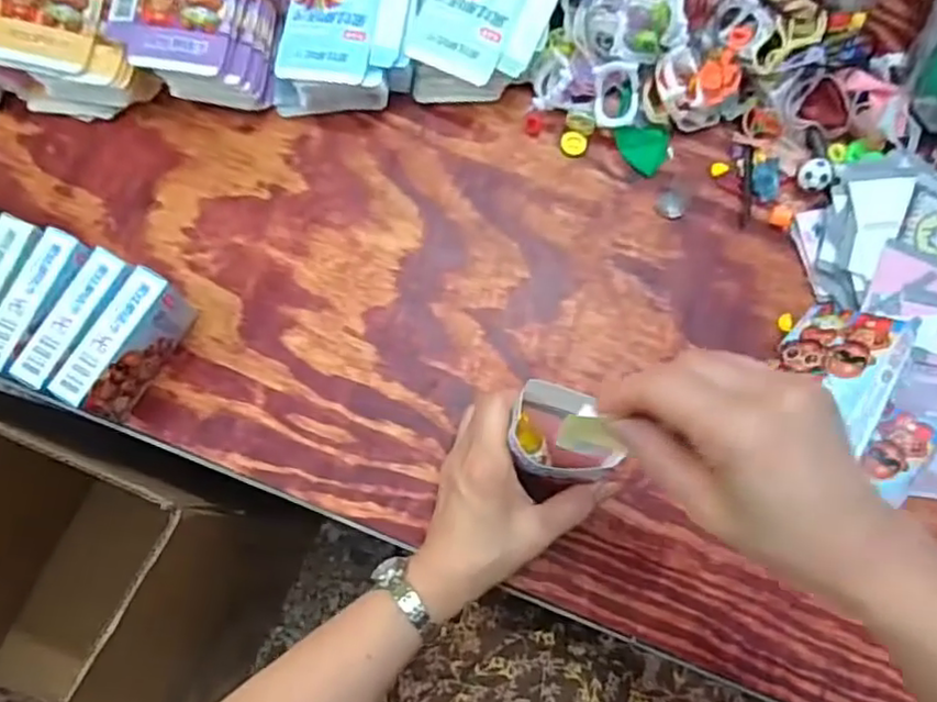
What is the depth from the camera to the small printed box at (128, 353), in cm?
45.5
